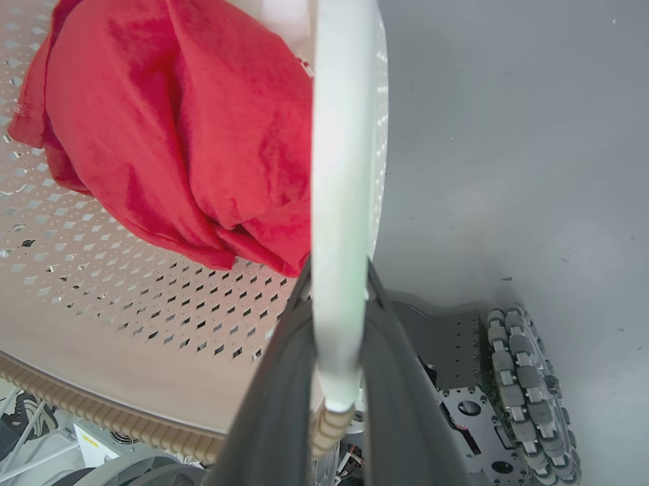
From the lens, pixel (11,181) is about two hundred forty-nine millimetres away.
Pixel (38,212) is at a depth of two hundred fifty-two millimetres.
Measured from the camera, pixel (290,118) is two hundred two millimetres away.
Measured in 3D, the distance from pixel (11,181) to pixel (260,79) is two hundred thirteen millimetres.
